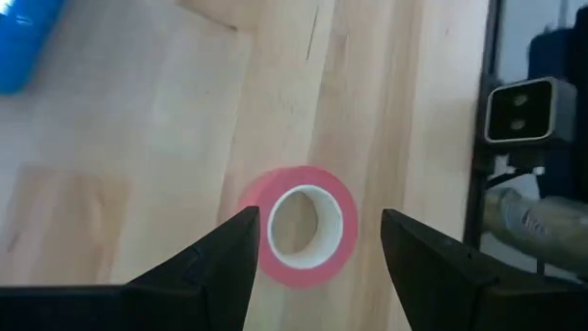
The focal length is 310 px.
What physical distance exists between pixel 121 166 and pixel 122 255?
1.85 inches

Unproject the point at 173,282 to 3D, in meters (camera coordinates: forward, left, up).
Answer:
(0.058, 0.023, -0.022)

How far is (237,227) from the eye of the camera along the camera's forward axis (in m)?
0.088

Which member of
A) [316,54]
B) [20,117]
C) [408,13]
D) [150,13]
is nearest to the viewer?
[20,117]

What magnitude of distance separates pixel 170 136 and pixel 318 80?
0.112 metres

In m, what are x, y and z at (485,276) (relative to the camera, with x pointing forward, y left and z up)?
(0.061, -0.038, -0.022)

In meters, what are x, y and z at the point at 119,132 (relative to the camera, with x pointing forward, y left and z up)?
(0.166, 0.094, 0.018)

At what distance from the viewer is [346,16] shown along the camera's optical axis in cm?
24.6

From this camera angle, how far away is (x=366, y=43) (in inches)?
9.92

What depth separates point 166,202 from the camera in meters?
0.174

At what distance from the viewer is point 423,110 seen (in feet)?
0.879

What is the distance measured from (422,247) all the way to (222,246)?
4.9 cm

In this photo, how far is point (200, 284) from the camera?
0.058m

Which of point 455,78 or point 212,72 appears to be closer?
point 212,72

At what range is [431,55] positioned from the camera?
0.276 metres

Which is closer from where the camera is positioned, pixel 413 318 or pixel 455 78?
pixel 413 318

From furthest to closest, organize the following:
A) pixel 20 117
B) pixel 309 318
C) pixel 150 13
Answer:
pixel 309 318, pixel 150 13, pixel 20 117

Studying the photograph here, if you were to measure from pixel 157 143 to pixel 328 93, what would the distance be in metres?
0.124

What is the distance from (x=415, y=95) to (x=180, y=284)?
257 mm

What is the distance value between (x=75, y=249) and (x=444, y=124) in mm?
282

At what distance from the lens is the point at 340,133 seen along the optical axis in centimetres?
23.4

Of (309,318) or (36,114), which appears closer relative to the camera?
(36,114)

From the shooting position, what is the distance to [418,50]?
0.892 ft
